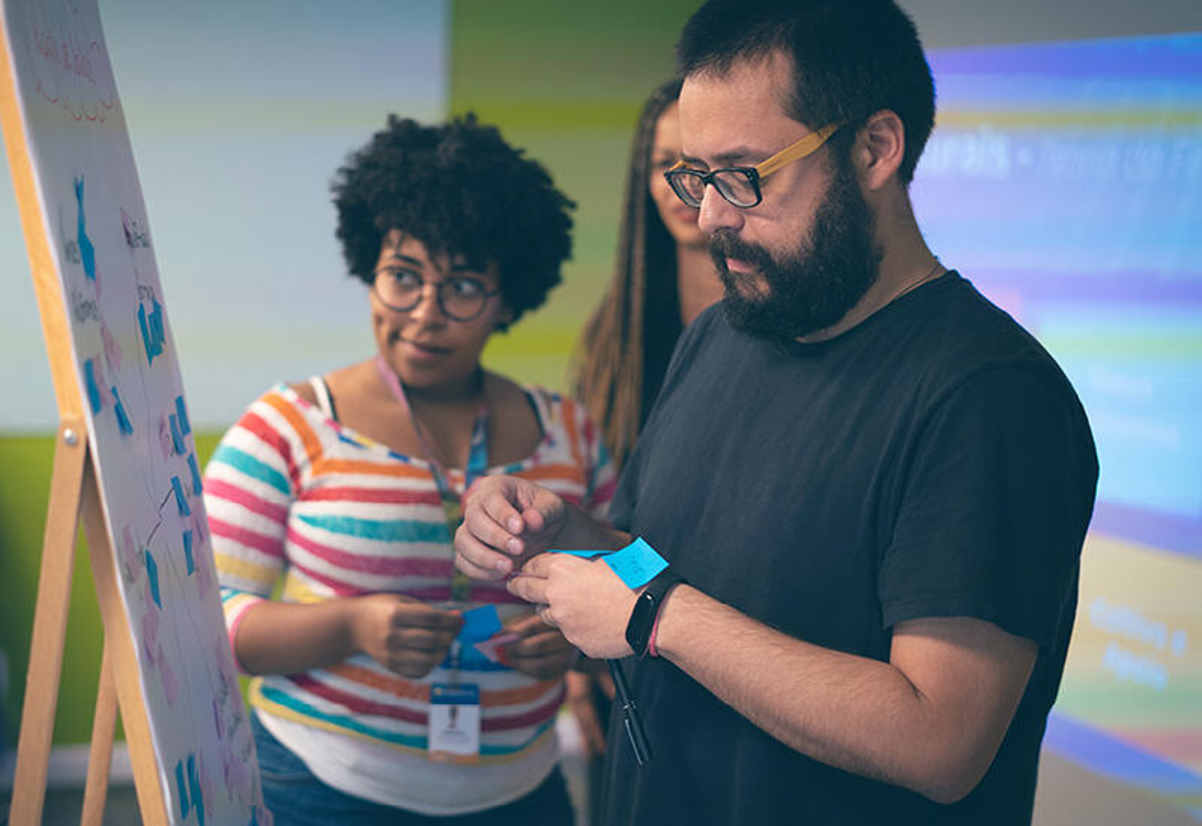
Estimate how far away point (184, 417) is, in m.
1.386
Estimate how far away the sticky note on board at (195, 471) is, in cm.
138.8
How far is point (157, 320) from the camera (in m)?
1.326
